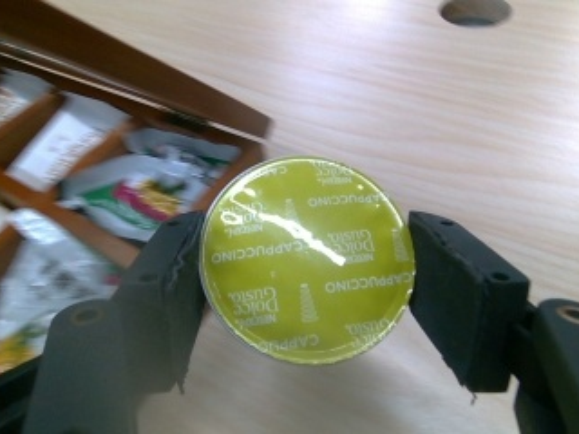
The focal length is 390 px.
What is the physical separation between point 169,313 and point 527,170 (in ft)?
0.64

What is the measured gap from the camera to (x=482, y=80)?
0.803ft

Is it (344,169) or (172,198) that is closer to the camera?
(344,169)

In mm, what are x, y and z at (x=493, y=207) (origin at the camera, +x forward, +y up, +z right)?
(189, 5, 95)

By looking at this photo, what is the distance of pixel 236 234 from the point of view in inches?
3.32

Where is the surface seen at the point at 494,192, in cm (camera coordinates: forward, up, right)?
(19.4, 1.2, 9.9)

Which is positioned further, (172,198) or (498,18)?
(498,18)

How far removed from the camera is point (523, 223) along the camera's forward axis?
182 mm

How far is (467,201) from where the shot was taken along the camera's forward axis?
19.2 centimetres

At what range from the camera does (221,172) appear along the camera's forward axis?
0.16 m

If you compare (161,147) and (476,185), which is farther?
(476,185)

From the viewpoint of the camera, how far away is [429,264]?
0.277 ft

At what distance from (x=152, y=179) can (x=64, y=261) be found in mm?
46

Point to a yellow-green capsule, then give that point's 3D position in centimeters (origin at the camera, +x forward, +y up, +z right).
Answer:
(306, 261), at (8.3, -0.9, 0.3)

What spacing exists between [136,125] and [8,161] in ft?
0.24

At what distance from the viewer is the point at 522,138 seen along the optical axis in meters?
0.21

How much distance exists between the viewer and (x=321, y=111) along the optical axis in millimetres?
244

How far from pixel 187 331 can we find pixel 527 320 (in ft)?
0.20
